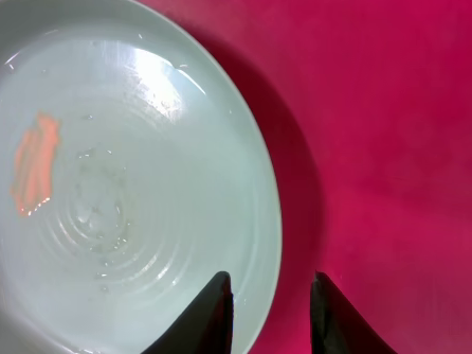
- Going by the picture, should the aqua plate at [95, 163] be shifted right or left to make it more off-centre?
- left
- In a 1x2 grid whose cells are indexed by increasing x, which cell contains the red tray at [465, 131], column 1 or column 0?
- column 1
